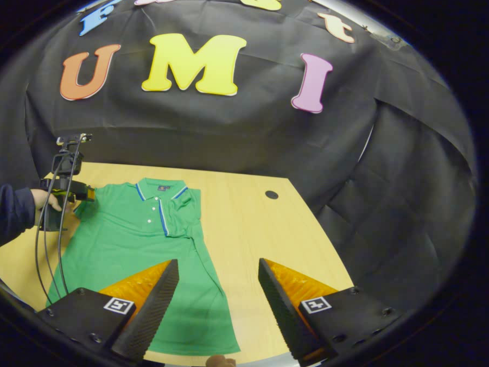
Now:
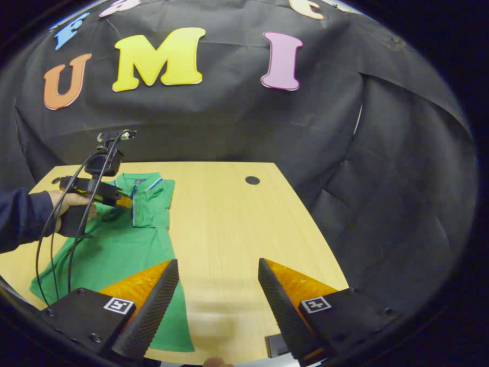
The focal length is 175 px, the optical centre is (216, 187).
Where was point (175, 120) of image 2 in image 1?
[203, 129]
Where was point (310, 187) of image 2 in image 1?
[315, 202]
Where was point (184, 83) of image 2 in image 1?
[218, 93]
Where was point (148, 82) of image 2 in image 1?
[182, 86]
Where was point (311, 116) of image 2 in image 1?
[327, 138]
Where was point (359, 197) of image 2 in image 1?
[359, 214]
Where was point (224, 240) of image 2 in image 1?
[255, 251]
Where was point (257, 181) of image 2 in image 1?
[276, 195]
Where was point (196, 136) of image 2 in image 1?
[221, 147]
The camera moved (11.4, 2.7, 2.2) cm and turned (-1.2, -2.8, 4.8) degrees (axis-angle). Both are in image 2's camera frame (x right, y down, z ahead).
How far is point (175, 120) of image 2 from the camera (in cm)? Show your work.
Match in image 1: (203, 129)
Lens distortion: too large to triangulate
Depth by eye ≈ 59.5 cm
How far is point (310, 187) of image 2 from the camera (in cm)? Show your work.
Match in image 1: (315, 202)
Lens distortion: too large to triangulate
Depth by eye ≈ 83.4 cm
